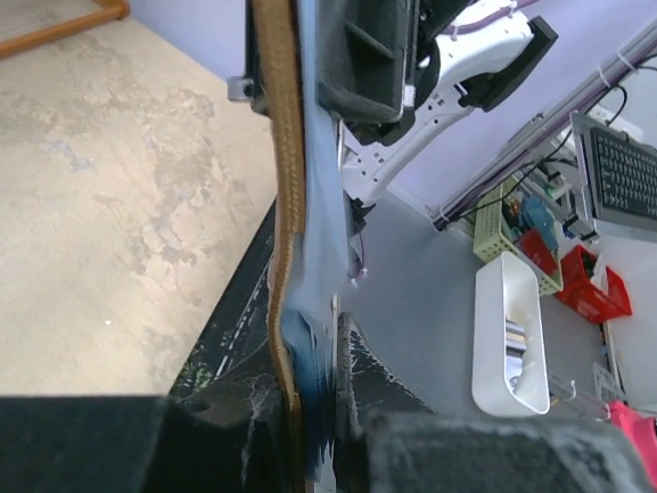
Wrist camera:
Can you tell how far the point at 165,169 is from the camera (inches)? 26.3 in
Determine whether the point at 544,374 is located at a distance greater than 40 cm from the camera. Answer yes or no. yes
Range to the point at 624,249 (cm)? 307.3 cm
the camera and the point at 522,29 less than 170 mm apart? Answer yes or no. no
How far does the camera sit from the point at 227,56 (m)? 0.866 m
